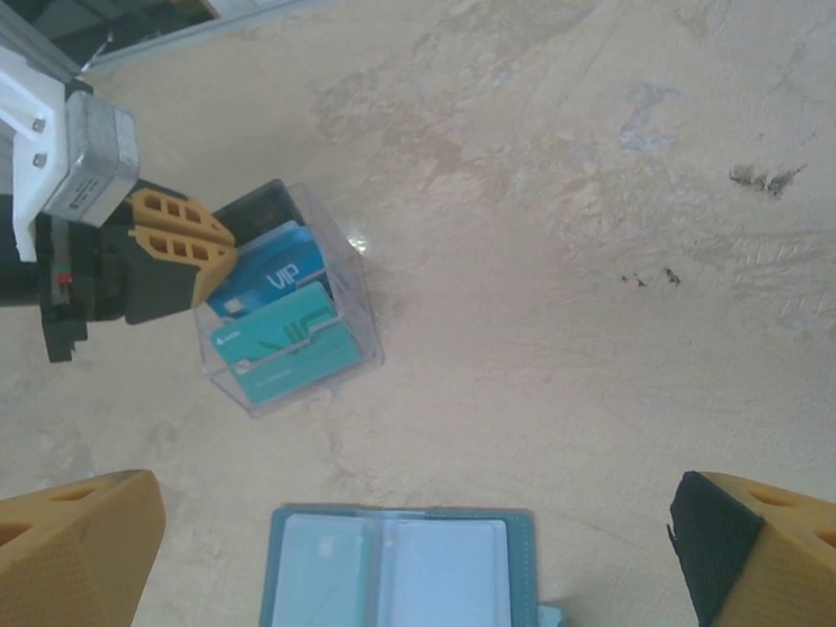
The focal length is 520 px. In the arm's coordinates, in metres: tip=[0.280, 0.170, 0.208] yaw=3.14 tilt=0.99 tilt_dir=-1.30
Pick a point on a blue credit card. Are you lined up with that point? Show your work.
Blue credit card: at (282, 260)
Where the gripper would land if it went straight down: (570, 542)
Error right in the picture ~ -0.150 m
Error up in the picture ~ 0.166 m
Picture right, in the arm's axes = (cos(yaw), sin(yaw)) = (cos(3.14), sin(3.14)) = (-1.000, 0.002)
Picture up, in the arm's axes = (-sin(yaw), cos(yaw)) = (-0.002, -1.000)
Move = error right * picture right + error up * picture up = -0.150 * (-1.000, 0.002) + 0.166 * (-0.002, -1.000) = (0.150, -0.166) m
New position = tip + move = (0.280, 0.170) + (0.150, -0.166) = (0.430, 0.004) m
Length of the move = sqrt(0.150**2 + (-0.166)**2) = 0.224 m
Lined up (within 0.02 m)? 0.224 >= 0.02, so no
